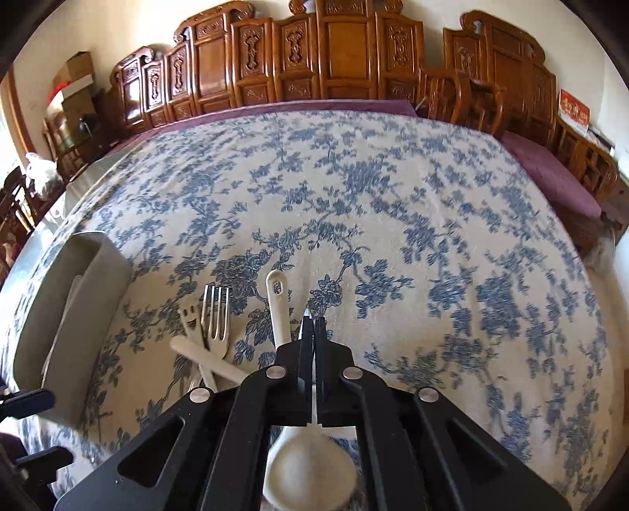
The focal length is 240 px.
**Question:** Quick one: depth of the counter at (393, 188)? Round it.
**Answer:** 26 centimetres

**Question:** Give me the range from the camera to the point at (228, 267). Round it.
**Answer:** 20 centimetres

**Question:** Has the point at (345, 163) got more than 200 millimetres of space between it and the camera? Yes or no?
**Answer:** yes

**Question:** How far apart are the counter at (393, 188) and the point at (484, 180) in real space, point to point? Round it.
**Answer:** 16 centimetres

